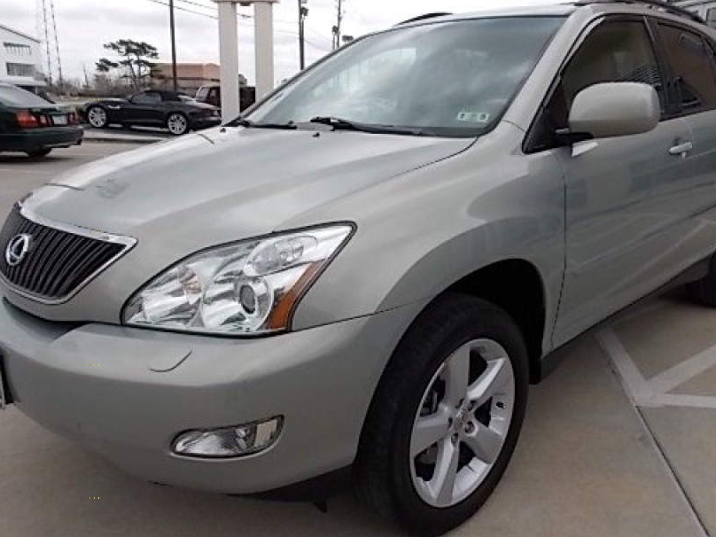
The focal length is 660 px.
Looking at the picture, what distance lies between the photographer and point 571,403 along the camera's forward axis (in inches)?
116

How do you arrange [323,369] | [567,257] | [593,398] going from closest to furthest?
[323,369]
[567,257]
[593,398]

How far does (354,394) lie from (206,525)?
862 millimetres

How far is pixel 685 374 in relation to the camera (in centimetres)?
324

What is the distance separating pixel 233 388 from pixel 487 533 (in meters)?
1.08

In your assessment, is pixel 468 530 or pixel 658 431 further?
pixel 658 431

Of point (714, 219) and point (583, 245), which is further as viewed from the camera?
point (714, 219)

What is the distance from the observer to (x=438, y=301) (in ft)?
6.35

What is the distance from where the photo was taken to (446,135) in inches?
89.8

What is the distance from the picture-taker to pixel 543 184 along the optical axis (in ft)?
7.26

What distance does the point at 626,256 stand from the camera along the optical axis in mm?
2723

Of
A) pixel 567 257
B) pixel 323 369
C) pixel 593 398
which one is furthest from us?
pixel 593 398

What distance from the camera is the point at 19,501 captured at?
7.49 ft

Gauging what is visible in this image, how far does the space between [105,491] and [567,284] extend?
1804mm

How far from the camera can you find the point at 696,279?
361cm

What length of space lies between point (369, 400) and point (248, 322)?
38cm

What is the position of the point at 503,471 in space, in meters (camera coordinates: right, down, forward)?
(0.51, 0.71, 2.32)

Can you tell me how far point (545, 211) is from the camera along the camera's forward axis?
87.1 inches

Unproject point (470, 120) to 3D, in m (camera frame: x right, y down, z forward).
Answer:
(0.40, -0.53, 2.35)

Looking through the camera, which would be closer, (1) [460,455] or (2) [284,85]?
(1) [460,455]

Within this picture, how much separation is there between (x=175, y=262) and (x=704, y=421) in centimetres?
232

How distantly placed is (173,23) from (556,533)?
92.4 feet

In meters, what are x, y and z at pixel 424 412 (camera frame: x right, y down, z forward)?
(0.20, 0.43, 1.98)
